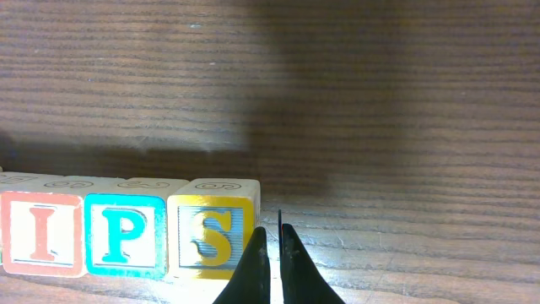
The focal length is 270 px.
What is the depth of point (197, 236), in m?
0.092
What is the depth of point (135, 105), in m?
0.121
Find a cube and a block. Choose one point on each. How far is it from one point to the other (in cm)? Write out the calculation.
Cube: at (42, 203), depth: about 9.5 cm
Block: at (213, 207), depth: about 9.1 cm
Offset across the image: about 6.0 cm
Depth offset = 9.5 - 9.1 = 0.4 cm
Straight-line distance = sqrt(offset across the image^2 + depth offset^2) = sqrt(6.0^2 + 0.4^2) = 6.0 cm
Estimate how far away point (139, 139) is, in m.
0.122
